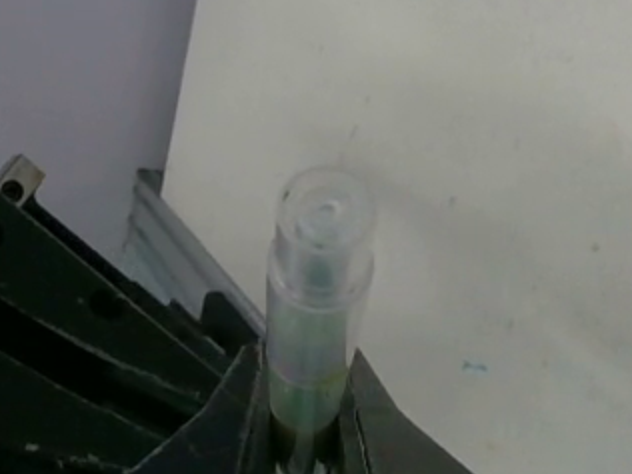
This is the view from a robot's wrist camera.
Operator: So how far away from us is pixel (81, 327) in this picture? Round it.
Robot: Approximately 0.18 m
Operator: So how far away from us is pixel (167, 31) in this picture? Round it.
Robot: Approximately 0.69 m
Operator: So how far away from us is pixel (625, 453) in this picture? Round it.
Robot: Approximately 0.30 m
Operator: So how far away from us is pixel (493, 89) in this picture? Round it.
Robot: Approximately 0.36 m
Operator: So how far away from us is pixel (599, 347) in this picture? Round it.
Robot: Approximately 0.31 m
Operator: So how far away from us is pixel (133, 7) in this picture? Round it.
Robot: Approximately 0.66 m
